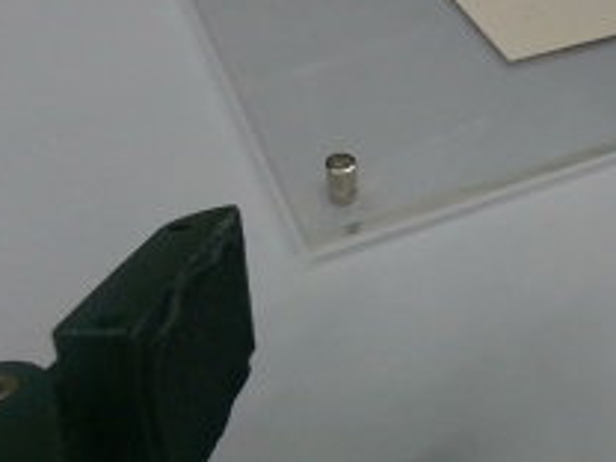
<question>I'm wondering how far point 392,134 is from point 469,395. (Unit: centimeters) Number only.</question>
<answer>8.6</answer>
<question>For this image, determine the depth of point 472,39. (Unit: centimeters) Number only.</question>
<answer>22.1</answer>
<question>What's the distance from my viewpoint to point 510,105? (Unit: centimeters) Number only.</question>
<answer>19.6</answer>
